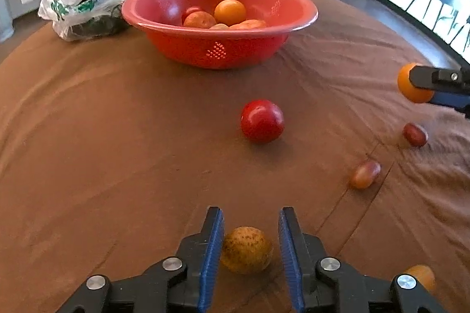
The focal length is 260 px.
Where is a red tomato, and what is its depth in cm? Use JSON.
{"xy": [261, 122], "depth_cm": 16.6}
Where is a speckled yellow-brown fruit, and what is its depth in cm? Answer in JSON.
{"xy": [245, 248], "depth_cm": 11.4}
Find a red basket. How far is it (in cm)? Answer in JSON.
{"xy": [155, 8], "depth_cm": 23.9}
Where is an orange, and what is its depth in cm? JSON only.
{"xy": [413, 94], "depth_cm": 17.8}
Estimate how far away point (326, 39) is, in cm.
30.4
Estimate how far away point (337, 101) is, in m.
0.223
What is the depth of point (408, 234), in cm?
14.7
